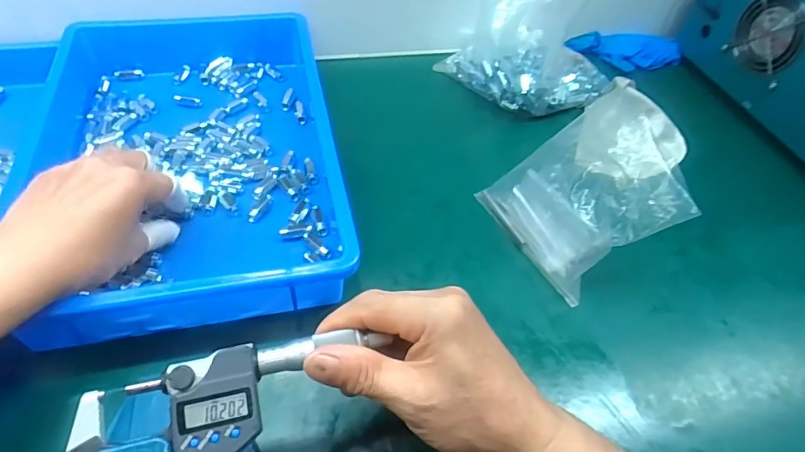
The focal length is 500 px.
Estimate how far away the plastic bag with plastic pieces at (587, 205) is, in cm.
41.9
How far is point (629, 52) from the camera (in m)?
0.654
